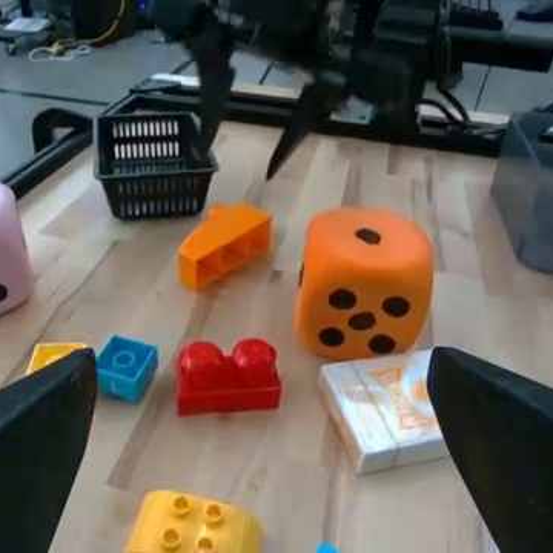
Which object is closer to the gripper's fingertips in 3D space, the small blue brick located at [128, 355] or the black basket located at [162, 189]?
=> the small blue brick
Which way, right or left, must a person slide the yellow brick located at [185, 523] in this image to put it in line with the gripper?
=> right
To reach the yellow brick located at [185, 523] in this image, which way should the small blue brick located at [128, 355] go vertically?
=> down
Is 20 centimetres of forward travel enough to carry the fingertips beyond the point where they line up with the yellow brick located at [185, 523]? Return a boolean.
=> true
